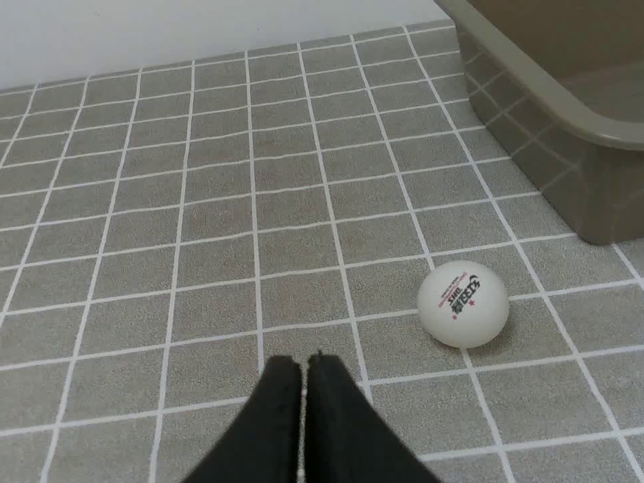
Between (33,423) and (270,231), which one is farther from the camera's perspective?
(270,231)

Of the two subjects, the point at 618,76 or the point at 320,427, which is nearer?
the point at 320,427

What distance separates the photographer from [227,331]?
0.31 m

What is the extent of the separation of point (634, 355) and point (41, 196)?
14.47 inches

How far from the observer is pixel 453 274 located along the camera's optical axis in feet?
0.89

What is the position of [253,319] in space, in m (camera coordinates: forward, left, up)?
(0.312, 0.036, -0.041)

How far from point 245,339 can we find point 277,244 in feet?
0.23

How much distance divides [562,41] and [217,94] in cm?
26.2

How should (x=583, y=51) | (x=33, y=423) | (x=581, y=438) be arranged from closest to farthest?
1. (x=581, y=438)
2. (x=33, y=423)
3. (x=583, y=51)

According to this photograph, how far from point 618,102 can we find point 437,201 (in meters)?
0.16

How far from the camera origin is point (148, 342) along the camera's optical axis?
1.005 feet

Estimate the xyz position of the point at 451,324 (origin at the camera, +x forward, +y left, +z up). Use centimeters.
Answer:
(26.7, -5.6, -3.6)

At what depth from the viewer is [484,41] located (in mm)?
320

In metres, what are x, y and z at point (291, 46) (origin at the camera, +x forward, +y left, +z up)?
(0.551, 0.028, 0.177)

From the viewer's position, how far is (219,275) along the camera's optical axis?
33.8cm

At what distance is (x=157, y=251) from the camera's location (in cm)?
35.9

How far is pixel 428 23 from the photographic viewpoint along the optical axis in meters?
0.56

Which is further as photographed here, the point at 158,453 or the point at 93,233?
the point at 93,233

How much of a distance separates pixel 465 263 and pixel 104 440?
0.18 meters

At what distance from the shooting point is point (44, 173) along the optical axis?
0.43 m

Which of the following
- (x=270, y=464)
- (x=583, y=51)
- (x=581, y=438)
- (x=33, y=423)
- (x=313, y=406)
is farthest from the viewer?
(x=583, y=51)

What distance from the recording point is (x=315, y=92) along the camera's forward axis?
0.49 meters

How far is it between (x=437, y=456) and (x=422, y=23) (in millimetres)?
424
